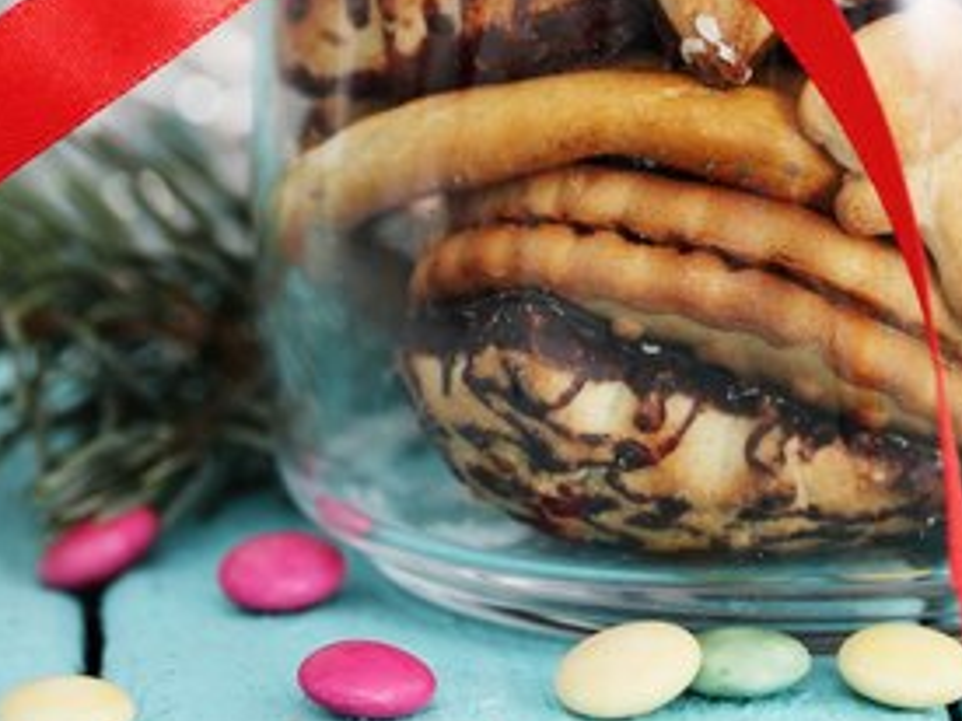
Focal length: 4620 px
Distance of the pink candy at (365, 680) from the lens? (Unit: millimeters) Number only.
Answer:
492
How long would the pink candy at (365, 680) be if I held it up to a ruler? (Unit: millimeters) Number only.
Answer:
14
how long the chocolate-coated cookie at (652, 439) is? (Unit: millimeters) Number only.
Answer:
59
Looking at this picture, how long is the yellow candy at (627, 670)? (Unit: millimeters) Number only.
Answer:
16
Checking: how far is the glass jar at (743, 267) from the cookie at (725, 320)? (Unit: millimeters) Number only.
Answer:
6
